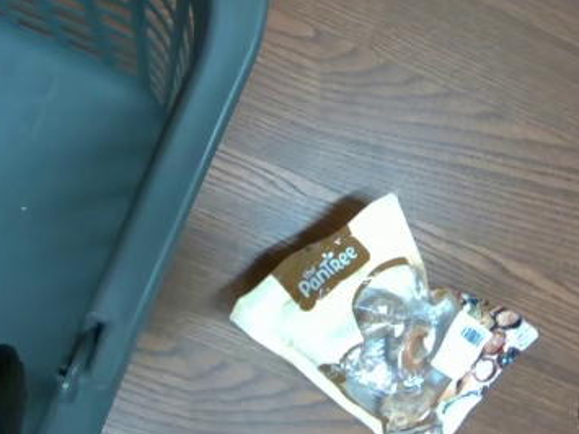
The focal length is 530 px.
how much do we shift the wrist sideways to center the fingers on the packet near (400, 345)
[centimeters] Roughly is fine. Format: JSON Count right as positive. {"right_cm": 8}
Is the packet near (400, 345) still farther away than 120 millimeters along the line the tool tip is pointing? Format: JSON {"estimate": true}
